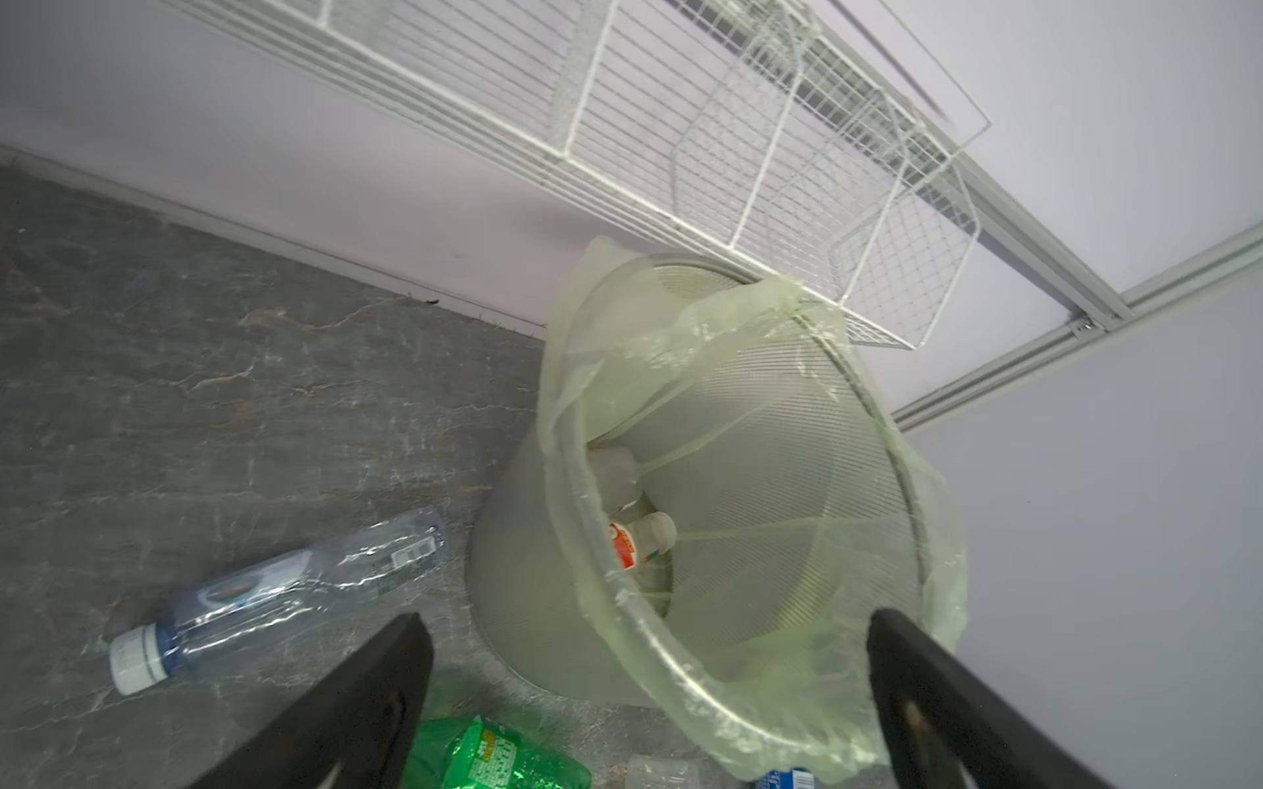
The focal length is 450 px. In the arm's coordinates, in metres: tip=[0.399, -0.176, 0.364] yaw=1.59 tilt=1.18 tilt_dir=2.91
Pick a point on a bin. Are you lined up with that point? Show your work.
Bin: at (787, 478)
Spot straight below the gripper: (393, 721)
Error right in the picture ≈ 0.235 m
Error up in the picture ≈ 0.153 m
Picture right, in the arm's axes = (cos(yaw), sin(yaw)) = (cos(1.59), sin(1.59)) = (-0.019, 1.000)
Picture up, in the arm's axes = (-sin(yaw), cos(yaw)) = (-1.000, -0.019)
Move = error right × picture right + error up × picture up = 0.235 × (-0.019, 1.000) + 0.153 × (-1.000, -0.019) = (-0.157, 0.232) m
Target = tip + move = (0.399, -0.176) + (-0.157, 0.232) = (0.242, 0.056) m
Length of the move = √((-0.157)² + 0.232²) = 0.280 m
Lined up (within 0.02 m)? 0.280 ≥ 0.02, so no
